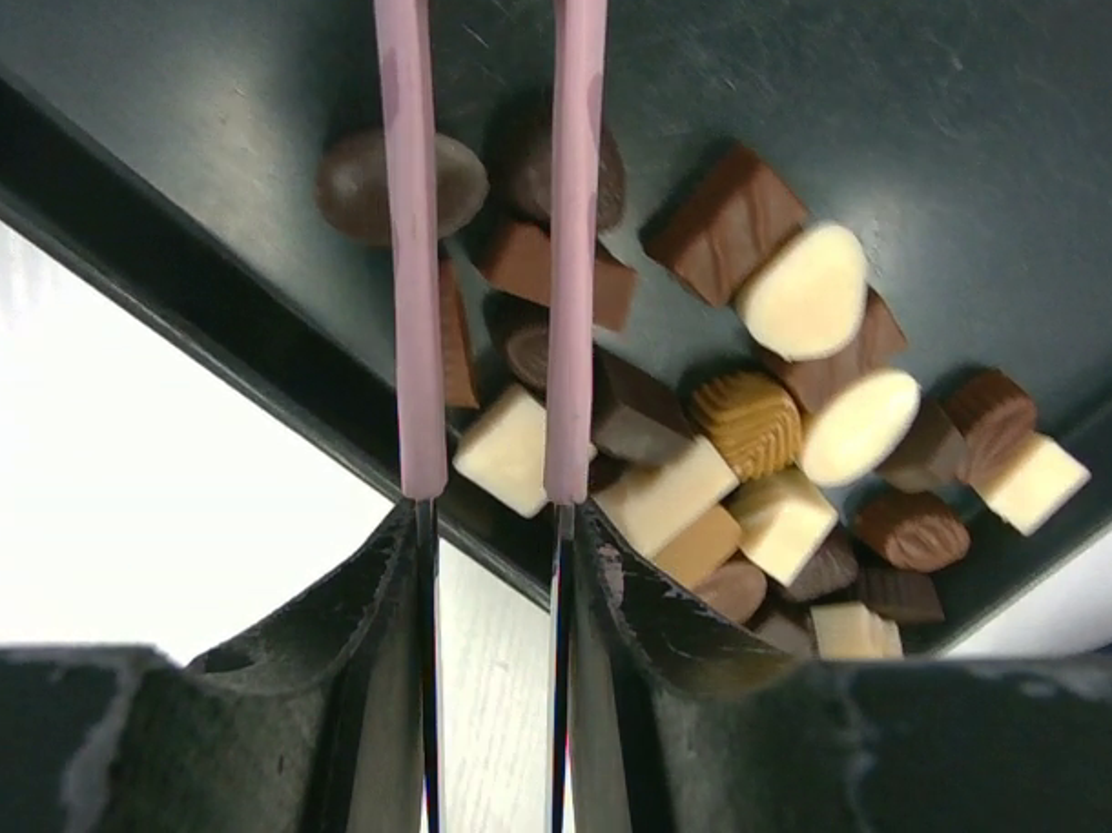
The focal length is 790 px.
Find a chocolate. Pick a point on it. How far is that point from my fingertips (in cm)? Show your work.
Where the fingertips would meet: pixel (497, 496), depth ≈ 14.9 cm
Chocolate: pixel (739, 217), depth ≈ 18.7 cm
Forward = object depth - fingertip depth = 18.7 - 14.9 = 3.8 cm
Right of the fingertips ≈ 5.7 cm
Down from the fingertips ≈ -6.2 cm
Total distance = sqrt(forward^2 + right^2 + down^2) = sqrt(3.8^2 + 5.7^2 + (-6.2)^2) = 9.2 cm
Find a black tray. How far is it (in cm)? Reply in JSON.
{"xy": [976, 102], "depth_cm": 20.1}
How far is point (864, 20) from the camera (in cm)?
18.6
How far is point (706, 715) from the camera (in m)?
0.04
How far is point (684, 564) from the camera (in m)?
0.23
